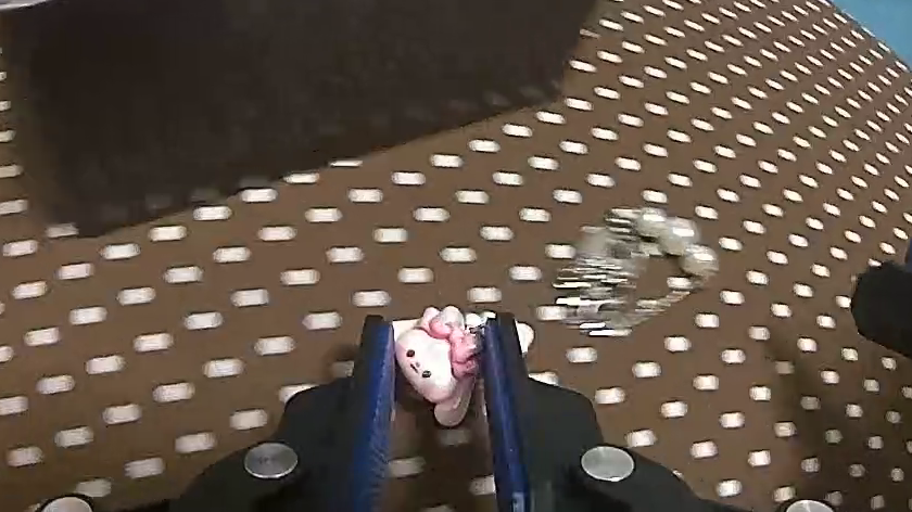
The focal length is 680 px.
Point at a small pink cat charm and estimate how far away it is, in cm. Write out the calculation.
Pixel: (433, 366)
Endpoints: (438, 309), (438, 421)
Size in pixels = 421 - 309 = 112 px
Actual size ≈ 2.3 cm
Distance from the camera = focal length · actual size / size in pixels = 680 · 2.3 / 112 = 14.0 cm
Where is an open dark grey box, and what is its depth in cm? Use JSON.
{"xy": [308, 48], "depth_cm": 13.1}
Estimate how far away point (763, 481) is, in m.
0.14
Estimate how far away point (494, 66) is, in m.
0.17
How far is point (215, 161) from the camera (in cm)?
14.4
